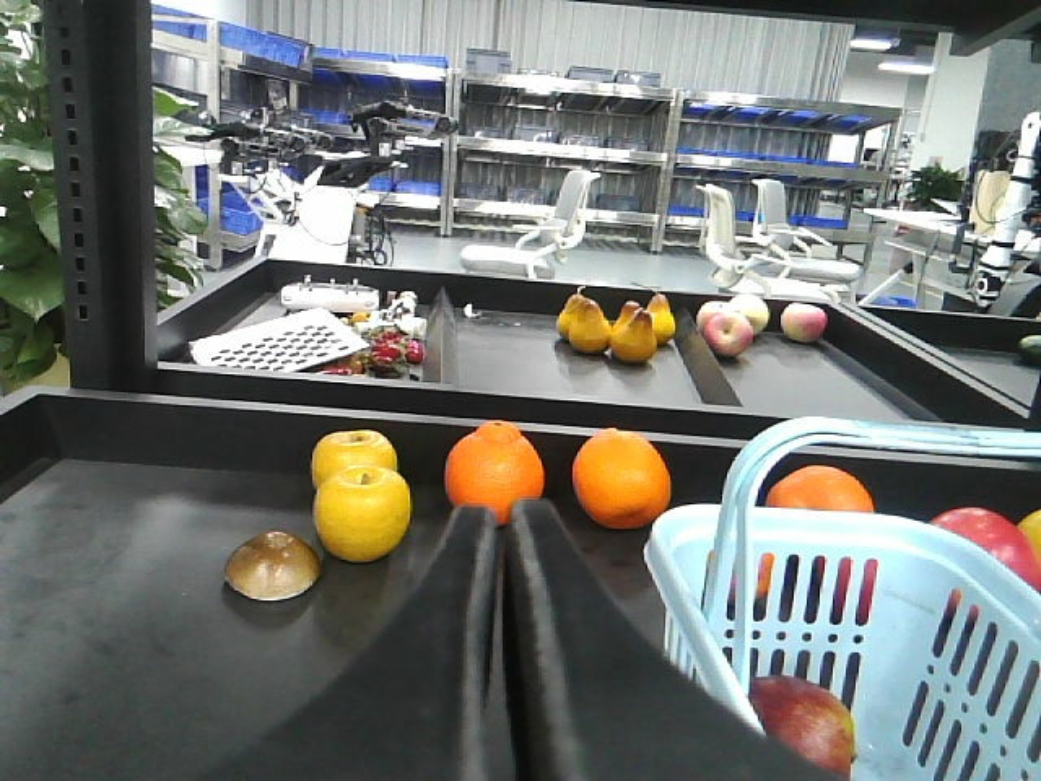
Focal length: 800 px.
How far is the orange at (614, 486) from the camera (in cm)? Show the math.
True size ≈ 8.7 cm
Endpoints: (588, 513), (653, 447)
Apparent size = sqrt((653 - 588)^2 + (513 - 447)^2) = 93 px
Distance from the camera = focal length * true size / apparent size = 800 * 8.7 / 93 = 74.8 cm
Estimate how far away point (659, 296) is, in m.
1.444
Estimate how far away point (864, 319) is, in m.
1.447
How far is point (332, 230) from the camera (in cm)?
313.5
